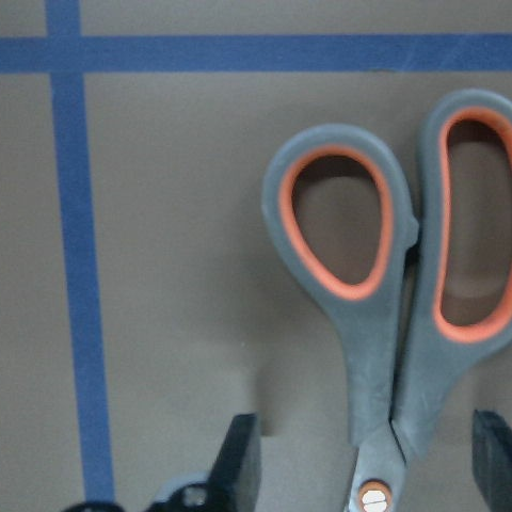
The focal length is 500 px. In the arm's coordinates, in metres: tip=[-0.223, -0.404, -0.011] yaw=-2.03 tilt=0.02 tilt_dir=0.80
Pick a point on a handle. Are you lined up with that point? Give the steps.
Handle: pixel (443, 349)
Spot straight below the gripper: (364, 436)
Gap right in the picture ≈ 0.022 m
Gap up in the picture ≈ 0.031 m
Picture right, in the arm's axes = (cos(yaw), sin(yaw)) = (cos(-2.03), sin(-2.03)) = (-0.443, -0.896)
Picture up, in the arm's axes = (-sin(yaw), cos(yaw)) = (0.896, -0.443)
Move = gap right · picture right + gap up · picture up = 0.022 · (-0.443, -0.896) + 0.031 · (0.896, -0.443) = (0.018, -0.033) m
Goal = tip + move = (-0.223, -0.404) + (0.018, -0.033) = (-0.205, -0.437) m
Length of the move = √(0.018² + (-0.033)²) = 0.038 m
Lined up (within 0.02 m)? 0.038 ≥ 0.02, so no
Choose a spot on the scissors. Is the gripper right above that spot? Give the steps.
Scissors: pixel (393, 411)
Spot straight below the gripper: (364, 436)
Gap right in the picture ≈ 0.009 m
Gap up in the picture ≈ 0.012 m
Picture right, in the arm's axes = (cos(yaw), sin(yaw)) = (cos(-2.03), sin(-2.03)) = (-0.443, -0.896)
Picture up, in the arm's axes = (-sin(yaw), cos(yaw)) = (0.896, -0.443)
Move = gap right · picture right + gap up · picture up = 0.009 · (-0.443, -0.896) + 0.012 · (0.896, -0.443) = (0.007, -0.013) m
Goal = tip + move = (-0.223, -0.404) + (0.007, -0.013) = (-0.216, -0.417) m
Length of the move = √(0.007² + (-0.013)²) = 0.015 m
Lined up (within 0.02 m)? 0.015 < 0.02, so yes
